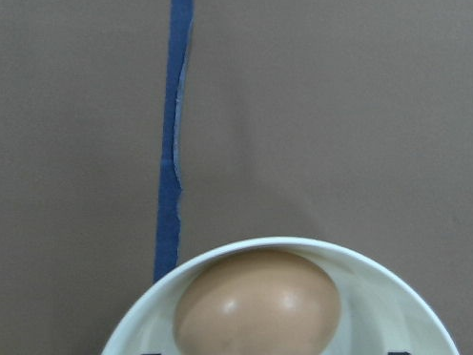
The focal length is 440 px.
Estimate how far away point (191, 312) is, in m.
0.148
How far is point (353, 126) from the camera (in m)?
0.193
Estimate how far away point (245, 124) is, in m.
0.192
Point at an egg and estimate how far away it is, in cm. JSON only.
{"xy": [259, 302], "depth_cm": 14.3}
